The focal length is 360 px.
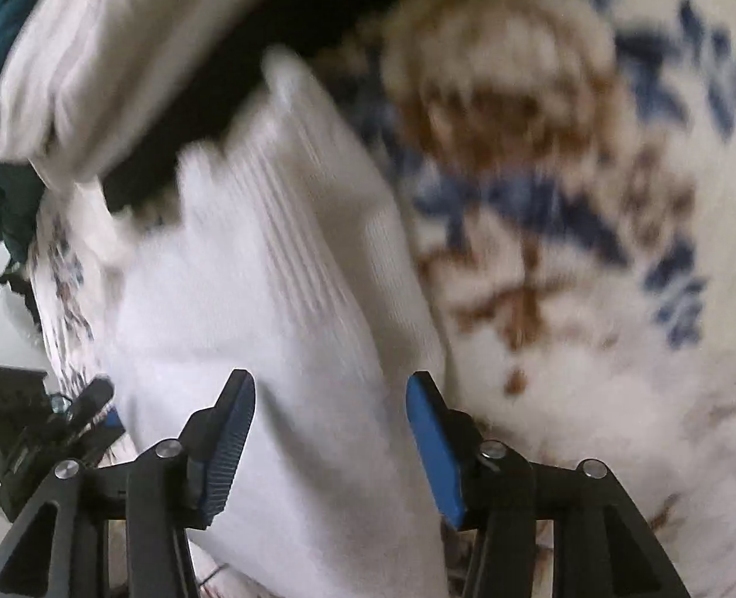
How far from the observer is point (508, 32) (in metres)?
0.135

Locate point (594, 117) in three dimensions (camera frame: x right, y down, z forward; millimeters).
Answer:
(108, -82, 127)

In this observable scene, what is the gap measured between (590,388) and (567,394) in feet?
0.042

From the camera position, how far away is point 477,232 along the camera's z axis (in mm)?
167

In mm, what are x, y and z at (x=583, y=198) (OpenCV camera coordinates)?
(99, -44, 137)

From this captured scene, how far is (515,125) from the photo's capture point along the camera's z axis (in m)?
0.147

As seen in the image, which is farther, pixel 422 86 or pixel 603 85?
pixel 422 86

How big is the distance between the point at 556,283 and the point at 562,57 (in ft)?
0.366

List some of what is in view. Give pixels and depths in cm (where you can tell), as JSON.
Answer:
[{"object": "blanket", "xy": [625, 298], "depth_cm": 13.7}, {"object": "cream folded cloth", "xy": [116, 41]}, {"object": "white knit garment", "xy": [286, 269]}]

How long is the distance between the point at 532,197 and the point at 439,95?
2.78 inches

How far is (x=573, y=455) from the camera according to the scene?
15.8 centimetres

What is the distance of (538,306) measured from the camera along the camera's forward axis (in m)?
0.158

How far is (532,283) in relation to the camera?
0.516ft

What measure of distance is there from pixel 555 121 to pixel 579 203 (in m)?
0.040

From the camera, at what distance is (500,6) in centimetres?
13.3

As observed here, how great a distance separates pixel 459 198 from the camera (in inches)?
6.60
